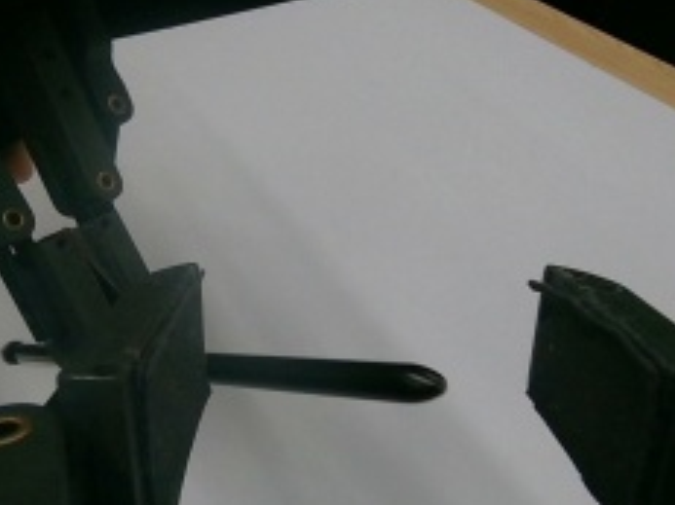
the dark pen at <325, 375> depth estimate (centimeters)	12.2
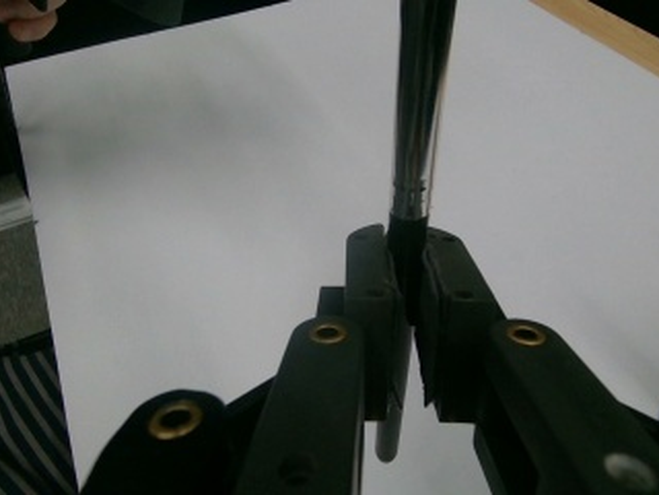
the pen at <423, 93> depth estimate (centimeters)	7.4
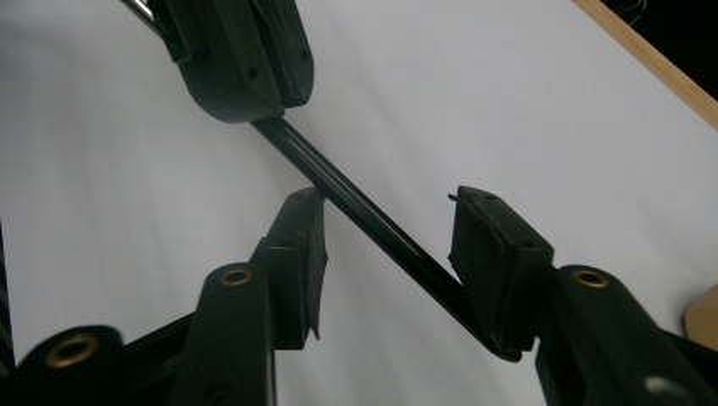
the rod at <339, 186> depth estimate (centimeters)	8.8
